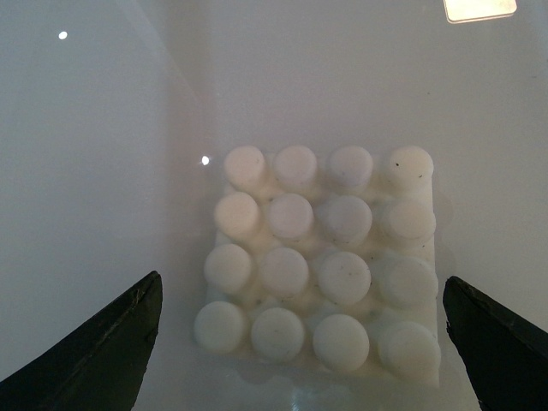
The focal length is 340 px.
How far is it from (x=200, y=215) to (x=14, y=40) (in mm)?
298

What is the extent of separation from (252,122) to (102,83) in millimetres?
151

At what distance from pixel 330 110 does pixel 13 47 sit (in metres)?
0.332

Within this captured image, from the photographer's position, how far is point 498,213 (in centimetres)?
19.5

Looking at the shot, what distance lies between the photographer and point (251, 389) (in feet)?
0.617

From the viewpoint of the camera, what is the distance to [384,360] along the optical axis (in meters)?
0.162

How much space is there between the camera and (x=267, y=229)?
201mm

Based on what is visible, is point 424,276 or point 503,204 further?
point 503,204

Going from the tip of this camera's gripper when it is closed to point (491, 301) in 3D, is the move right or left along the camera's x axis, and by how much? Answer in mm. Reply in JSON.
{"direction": "right", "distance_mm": 48}

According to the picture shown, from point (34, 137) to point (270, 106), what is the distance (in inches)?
8.16

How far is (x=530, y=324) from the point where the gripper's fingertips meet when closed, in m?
0.056

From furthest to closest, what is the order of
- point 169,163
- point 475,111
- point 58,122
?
point 58,122 → point 169,163 → point 475,111

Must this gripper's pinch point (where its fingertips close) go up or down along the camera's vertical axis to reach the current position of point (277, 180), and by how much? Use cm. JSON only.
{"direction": "up", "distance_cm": 4.0}

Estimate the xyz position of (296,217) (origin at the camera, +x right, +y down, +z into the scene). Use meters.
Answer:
(0.012, 0.005, 0.189)

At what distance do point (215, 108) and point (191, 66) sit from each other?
53mm

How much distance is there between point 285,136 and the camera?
24.3cm

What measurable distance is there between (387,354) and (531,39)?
23.3 cm

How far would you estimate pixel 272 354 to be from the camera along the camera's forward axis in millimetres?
169

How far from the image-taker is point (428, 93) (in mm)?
232

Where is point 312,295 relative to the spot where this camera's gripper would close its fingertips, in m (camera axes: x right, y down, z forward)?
(0.013, 0.025, 0.086)

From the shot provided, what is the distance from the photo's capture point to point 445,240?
7.71 inches

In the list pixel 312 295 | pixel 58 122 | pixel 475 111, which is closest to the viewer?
pixel 312 295

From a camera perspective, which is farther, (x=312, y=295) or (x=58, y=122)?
(x=58, y=122)

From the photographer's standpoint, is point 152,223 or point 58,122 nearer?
point 152,223

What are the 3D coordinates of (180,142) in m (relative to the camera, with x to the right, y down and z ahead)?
(-0.072, -0.051, 0.260)

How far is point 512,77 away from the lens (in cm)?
22.5

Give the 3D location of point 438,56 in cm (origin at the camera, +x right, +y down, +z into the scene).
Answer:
(11.8, -10.9, 24.2)
